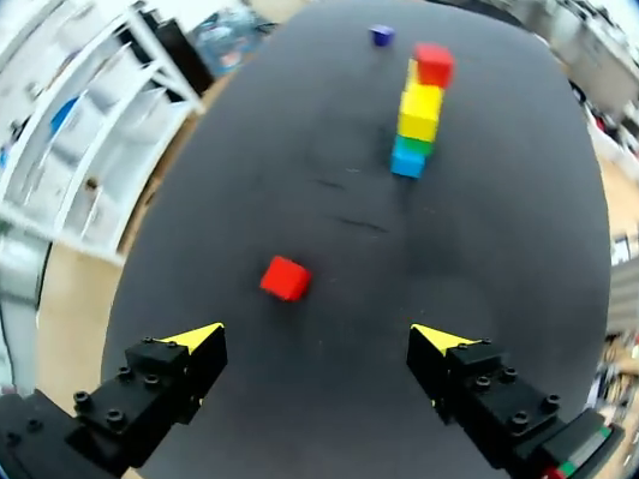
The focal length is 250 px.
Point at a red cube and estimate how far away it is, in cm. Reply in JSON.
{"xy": [286, 279], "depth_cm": 21.8}
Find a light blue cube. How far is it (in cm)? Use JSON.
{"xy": [406, 163], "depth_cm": 23.7}
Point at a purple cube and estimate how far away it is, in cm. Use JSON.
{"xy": [382, 33], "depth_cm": 31.8}
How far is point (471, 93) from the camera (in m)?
0.277
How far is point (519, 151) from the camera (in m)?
0.235
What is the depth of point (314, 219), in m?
0.262
